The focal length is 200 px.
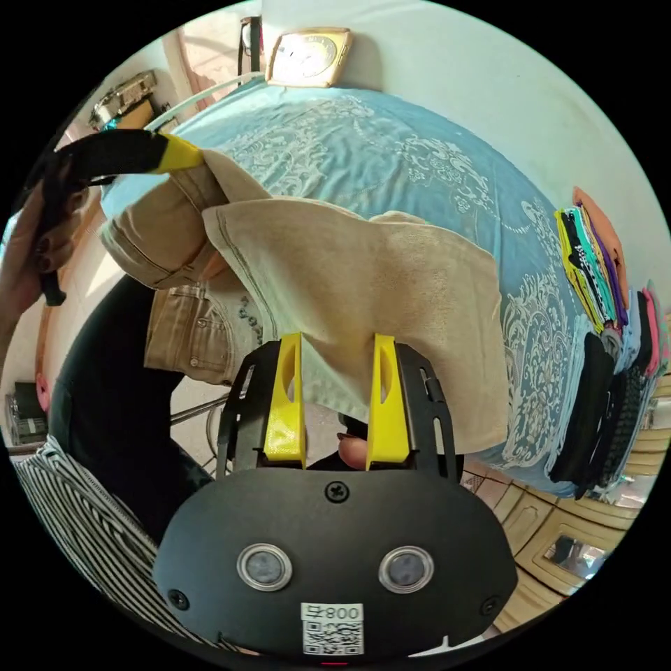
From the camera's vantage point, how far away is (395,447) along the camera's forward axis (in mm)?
61

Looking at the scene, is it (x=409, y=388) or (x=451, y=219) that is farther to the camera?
(x=451, y=219)

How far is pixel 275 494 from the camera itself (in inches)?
1.66

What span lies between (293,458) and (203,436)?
1114mm

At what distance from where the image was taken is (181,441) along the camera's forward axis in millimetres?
783

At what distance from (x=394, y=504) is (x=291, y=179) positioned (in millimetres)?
379

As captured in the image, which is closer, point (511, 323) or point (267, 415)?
point (267, 415)

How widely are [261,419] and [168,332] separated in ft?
0.772

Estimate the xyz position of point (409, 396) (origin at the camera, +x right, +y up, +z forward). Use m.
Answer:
(0.030, -0.024, 0.078)

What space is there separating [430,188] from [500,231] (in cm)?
16.1

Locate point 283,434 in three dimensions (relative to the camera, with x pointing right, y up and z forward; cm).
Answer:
(-2.0, -3.4, 6.4)

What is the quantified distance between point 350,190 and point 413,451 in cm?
33.0

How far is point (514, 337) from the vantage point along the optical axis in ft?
0.763

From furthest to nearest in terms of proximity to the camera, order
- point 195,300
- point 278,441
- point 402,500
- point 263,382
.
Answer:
point 195,300
point 263,382
point 278,441
point 402,500

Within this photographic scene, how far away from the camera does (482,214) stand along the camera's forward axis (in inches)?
10.53

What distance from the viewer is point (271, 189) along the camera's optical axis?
24.2 centimetres

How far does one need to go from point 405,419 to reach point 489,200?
490 mm

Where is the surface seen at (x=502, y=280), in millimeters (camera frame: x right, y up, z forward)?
(274, 99, 249)

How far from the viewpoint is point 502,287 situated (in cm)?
24.7

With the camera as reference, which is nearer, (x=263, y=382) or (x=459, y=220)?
(x=263, y=382)

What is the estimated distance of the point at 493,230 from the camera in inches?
10.38

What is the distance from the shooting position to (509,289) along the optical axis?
0.248m

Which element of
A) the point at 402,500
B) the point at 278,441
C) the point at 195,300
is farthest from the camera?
the point at 195,300
